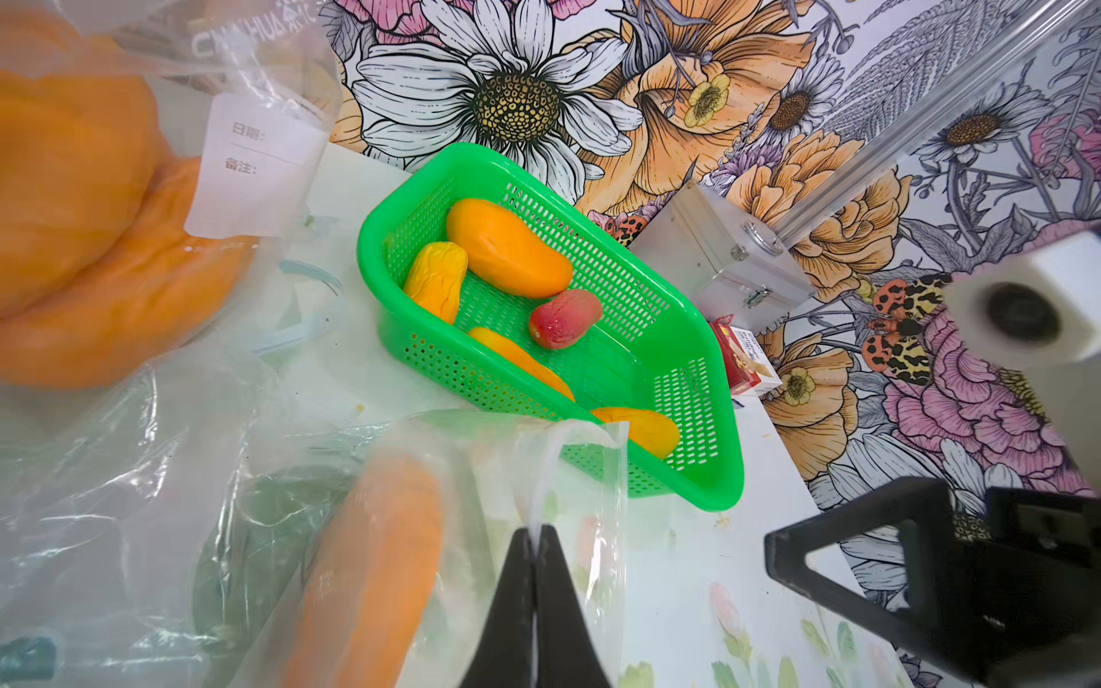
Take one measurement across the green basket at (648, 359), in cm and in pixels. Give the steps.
Physical size ≈ 37.9 cm
Edges: (372, 212), (735, 425)
Size in pixels = √((735 − 372)² + (425 − 212)²) = 421 px
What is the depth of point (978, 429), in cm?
51.8
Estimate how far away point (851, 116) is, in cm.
58.7
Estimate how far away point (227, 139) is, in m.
0.18
